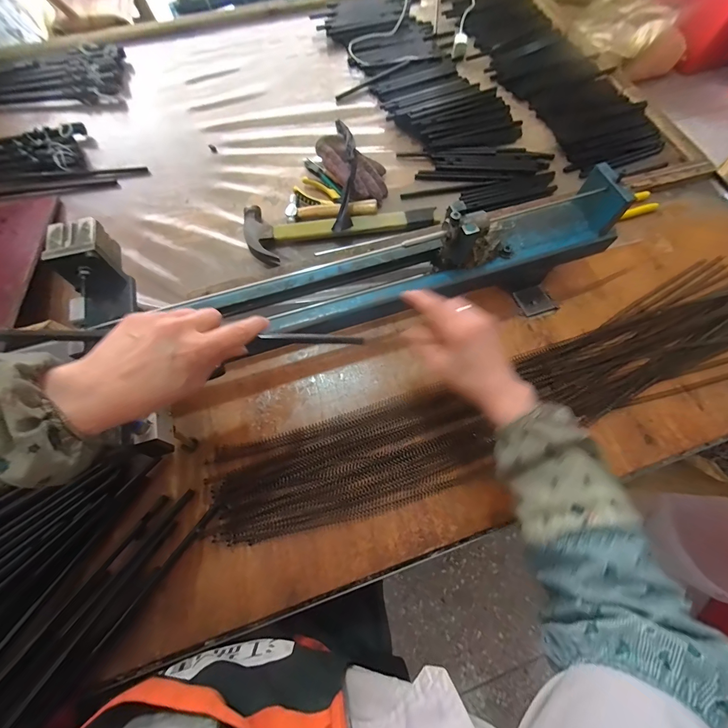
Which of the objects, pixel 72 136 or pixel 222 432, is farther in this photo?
pixel 72 136

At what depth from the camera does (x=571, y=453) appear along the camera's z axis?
0.304 metres

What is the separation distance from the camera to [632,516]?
27.2cm

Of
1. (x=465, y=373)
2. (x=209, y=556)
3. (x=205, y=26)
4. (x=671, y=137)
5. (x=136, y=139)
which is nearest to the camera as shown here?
(x=465, y=373)

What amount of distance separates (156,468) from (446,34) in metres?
1.102

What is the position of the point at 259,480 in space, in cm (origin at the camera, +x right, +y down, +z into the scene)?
(-13.2, 14.6, 42.4)

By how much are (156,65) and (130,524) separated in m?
0.987

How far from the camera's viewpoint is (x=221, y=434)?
17.70 inches

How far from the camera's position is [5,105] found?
0.726 m

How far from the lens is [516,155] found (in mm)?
649

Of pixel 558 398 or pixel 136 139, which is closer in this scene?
pixel 558 398

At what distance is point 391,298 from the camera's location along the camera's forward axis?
442mm

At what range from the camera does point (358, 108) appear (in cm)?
71.8

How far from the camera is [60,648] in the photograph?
13.49 inches

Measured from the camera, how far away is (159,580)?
0.385m

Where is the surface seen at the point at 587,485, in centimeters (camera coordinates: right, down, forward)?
(19.2, 10.5, 29.0)

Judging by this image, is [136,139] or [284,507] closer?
[284,507]

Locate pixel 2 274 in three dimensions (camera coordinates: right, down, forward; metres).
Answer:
(-0.556, -0.137, 0.521)

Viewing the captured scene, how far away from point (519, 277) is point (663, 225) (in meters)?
0.348

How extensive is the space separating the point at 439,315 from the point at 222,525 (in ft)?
1.160

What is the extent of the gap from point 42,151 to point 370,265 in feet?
2.358

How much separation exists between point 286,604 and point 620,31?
2.719 m

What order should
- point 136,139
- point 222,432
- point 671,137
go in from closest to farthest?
point 222,432 < point 671,137 < point 136,139
